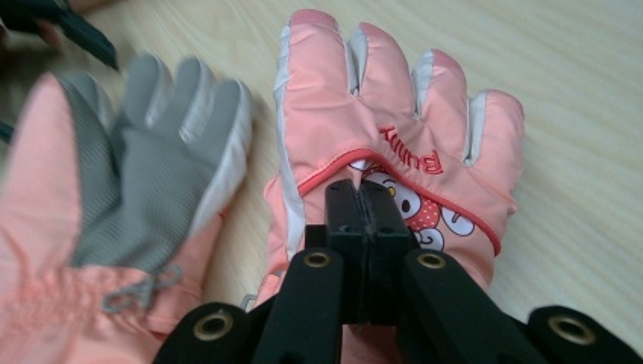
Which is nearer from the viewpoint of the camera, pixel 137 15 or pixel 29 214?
pixel 29 214

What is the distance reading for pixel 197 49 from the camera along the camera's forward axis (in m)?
0.26

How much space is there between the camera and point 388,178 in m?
0.12

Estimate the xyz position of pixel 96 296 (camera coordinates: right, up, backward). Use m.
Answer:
(-0.084, -0.043, -0.123)

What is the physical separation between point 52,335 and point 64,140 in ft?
0.28

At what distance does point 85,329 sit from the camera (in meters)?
0.12

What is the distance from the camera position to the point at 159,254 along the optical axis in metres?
0.14

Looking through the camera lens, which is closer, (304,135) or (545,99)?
(304,135)

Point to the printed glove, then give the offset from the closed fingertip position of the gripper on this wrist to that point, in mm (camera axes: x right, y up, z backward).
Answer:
(393, 143), offset (16, 20, -1)

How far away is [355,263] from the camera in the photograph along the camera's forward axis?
0.253 ft

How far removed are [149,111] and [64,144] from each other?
5.0 centimetres

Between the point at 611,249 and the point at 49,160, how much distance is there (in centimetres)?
25.1

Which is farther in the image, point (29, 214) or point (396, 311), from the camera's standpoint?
point (29, 214)

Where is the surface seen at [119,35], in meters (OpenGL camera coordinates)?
(-0.174, 0.126, -0.282)

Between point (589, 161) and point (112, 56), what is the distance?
12.12 inches

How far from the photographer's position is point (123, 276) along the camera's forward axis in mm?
128

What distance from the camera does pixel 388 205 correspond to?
8.9 cm

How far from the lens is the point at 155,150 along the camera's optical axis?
16.3cm
